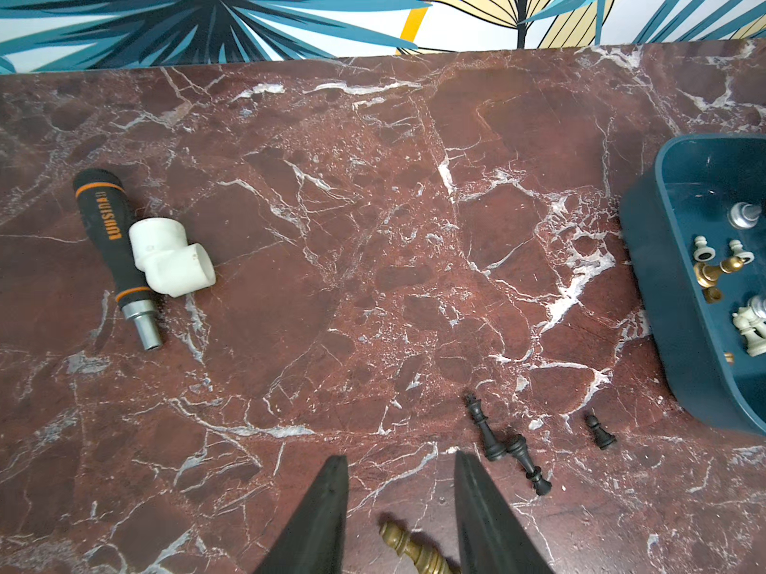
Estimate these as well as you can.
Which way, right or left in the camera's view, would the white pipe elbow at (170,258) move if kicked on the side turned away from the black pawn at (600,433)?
right
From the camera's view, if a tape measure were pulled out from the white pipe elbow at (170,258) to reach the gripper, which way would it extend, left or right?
right
